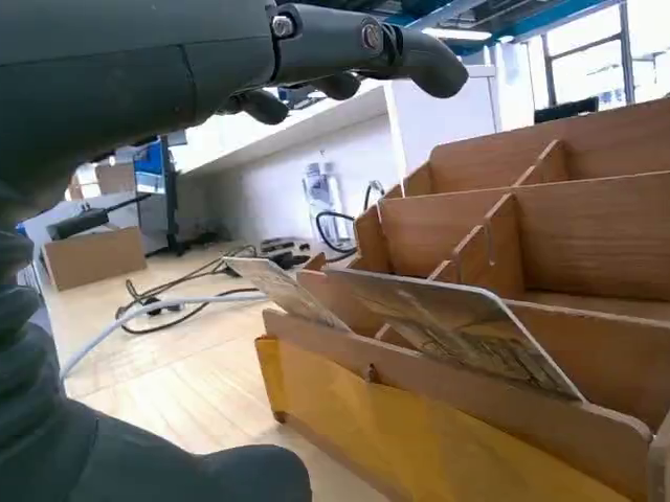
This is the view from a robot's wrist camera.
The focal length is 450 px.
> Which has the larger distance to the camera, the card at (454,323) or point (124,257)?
Point (124,257)
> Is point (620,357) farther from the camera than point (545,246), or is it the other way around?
Point (545,246)
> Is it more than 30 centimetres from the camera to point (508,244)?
No
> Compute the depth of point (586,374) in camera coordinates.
Approximately 12.4 centimetres
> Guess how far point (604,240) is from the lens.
Approximately 18.0 centimetres
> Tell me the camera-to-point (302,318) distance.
Approximately 20.8 centimetres
